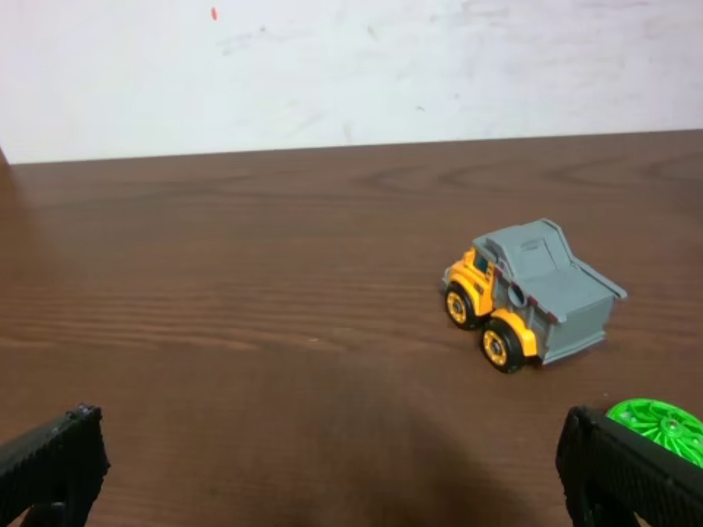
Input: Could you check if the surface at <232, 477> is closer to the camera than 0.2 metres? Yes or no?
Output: No
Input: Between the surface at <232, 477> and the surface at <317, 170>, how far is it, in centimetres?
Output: 38.2 centimetres
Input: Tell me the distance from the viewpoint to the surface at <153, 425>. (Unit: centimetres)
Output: 28.6 centimetres
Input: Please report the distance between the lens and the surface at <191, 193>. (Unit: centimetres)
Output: 53.7 centimetres
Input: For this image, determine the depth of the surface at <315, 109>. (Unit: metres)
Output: 0.582 metres
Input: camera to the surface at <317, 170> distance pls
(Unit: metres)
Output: 0.561 metres
